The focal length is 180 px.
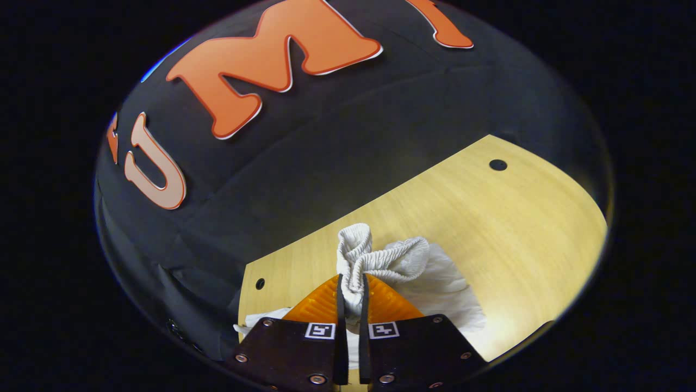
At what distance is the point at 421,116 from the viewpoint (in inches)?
11.77

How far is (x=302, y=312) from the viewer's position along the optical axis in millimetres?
68

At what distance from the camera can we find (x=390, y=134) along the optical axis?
31.4cm

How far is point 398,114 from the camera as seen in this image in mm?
291

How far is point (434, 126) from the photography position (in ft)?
1.035

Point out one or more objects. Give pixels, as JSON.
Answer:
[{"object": "table", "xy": [516, 218]}, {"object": "bunched waistband", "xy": [380, 258]}]

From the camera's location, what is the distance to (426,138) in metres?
0.331
